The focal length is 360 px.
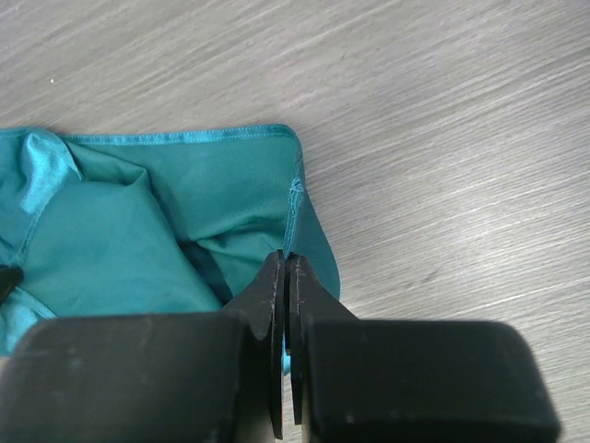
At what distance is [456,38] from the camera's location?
242 mm

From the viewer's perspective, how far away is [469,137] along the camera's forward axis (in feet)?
0.81

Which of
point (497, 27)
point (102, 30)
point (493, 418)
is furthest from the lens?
point (102, 30)

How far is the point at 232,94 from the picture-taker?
10.69 inches

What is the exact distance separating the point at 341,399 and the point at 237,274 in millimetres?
260

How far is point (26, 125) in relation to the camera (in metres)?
0.30

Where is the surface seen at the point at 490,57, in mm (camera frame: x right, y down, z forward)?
(131, -110, 240)

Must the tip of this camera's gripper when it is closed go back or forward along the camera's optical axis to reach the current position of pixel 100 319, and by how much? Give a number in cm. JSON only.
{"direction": "back", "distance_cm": 11.5}

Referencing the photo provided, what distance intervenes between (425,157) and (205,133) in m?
0.16

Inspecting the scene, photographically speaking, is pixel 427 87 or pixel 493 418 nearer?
pixel 493 418

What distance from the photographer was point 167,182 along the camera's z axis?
11.22 inches

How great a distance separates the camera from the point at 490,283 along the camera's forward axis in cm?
25.6

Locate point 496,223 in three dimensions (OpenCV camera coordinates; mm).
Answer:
(140, 2, 251)

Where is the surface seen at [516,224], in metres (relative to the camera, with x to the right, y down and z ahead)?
(0.153, 0.003, 0.249)

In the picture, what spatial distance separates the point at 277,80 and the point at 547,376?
0.950ft

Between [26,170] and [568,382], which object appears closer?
[568,382]

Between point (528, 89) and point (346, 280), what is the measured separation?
18.0cm

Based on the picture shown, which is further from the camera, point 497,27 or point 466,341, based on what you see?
point 497,27

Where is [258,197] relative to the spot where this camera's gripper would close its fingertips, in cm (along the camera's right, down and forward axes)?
(-2.6, -3.5, 12.3)

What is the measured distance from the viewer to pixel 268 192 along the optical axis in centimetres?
27.1

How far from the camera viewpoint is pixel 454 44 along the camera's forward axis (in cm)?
24.3

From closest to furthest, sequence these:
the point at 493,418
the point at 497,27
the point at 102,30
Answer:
the point at 493,418
the point at 497,27
the point at 102,30

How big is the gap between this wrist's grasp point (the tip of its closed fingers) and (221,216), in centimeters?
14.2

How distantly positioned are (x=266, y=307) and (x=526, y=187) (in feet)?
0.76

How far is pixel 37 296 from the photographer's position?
1.036ft

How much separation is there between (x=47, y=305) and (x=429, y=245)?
32.6 centimetres

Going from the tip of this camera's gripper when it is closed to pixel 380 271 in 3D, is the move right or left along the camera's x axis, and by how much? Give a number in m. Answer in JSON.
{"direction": "right", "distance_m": 0.065}
